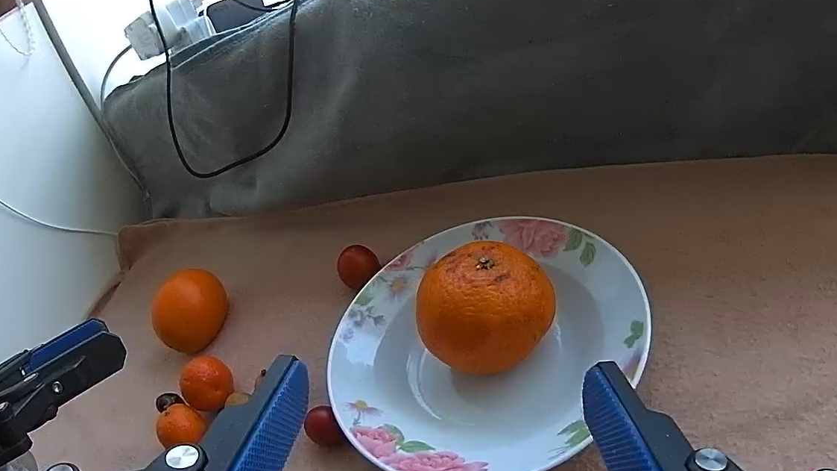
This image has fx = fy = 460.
Picture the camera frozen in place: which way must the peach cloth seen at (817, 332) move to reach the horizontal centre of the image?
A: right
B: left
B
To reach the peach cloth seen at (817, 332), which way would the floral plate seen at (437, 426) need to slide across the image, right or left?
A: left
B: right
B
Going by the image alone, is the peach cloth seen at (817, 332) on the right or the left of the big orange seen at (486, 301)?
A: left
B: right
B
Can you confirm whether the big orange seen at (486, 301) is wider than 30 mm?
A: Yes
B: No
A
Determine whether the big orange seen at (486, 301) is down or up from the floral plate seen at (437, 426) in the image.
A: down
B: up
B
